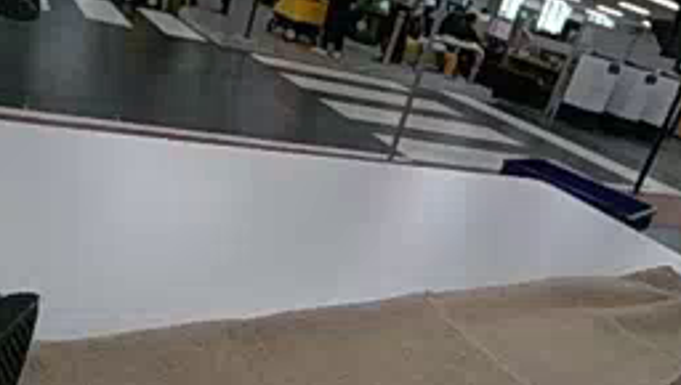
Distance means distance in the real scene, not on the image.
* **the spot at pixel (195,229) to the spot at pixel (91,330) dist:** 7.2 in
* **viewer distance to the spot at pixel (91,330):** 14.0 in
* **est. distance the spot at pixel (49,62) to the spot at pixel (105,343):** 166.9 in
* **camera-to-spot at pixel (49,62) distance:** 155.1 in
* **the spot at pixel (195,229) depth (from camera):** 20.8 in
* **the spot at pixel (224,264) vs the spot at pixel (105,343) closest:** the spot at pixel (105,343)
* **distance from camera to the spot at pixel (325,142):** 163.0 in
